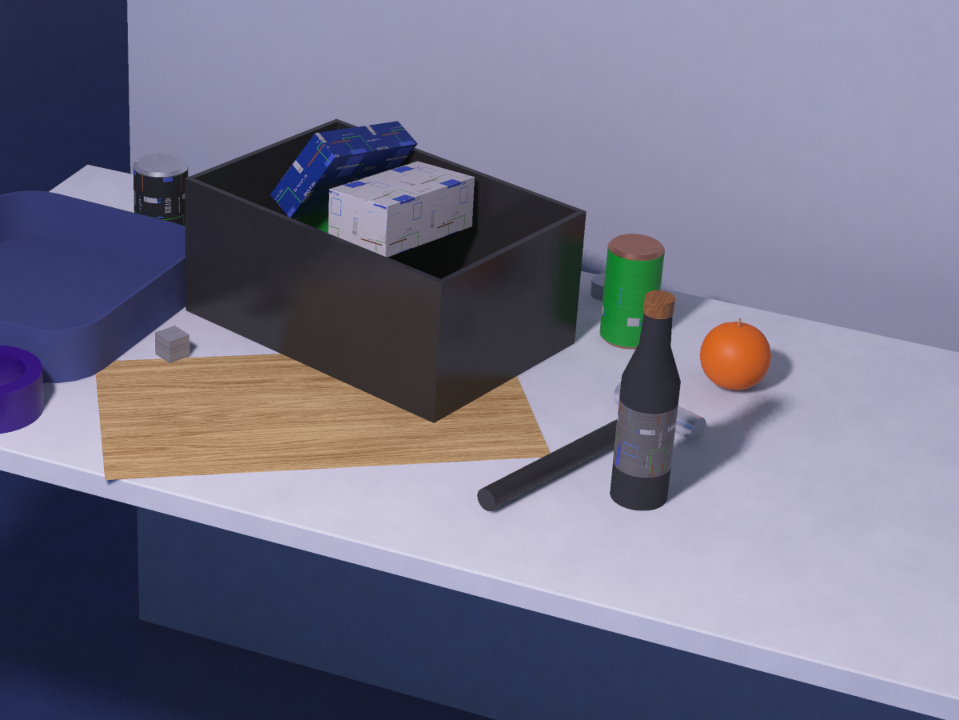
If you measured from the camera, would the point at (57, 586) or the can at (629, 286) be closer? can at (629, 286)
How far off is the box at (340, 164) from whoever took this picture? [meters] 2.48
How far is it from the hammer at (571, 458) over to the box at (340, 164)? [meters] 0.46
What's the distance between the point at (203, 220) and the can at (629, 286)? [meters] 0.50
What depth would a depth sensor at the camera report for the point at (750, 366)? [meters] 2.44
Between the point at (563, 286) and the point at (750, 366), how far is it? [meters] 0.23
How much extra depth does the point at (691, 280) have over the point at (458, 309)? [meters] 0.50
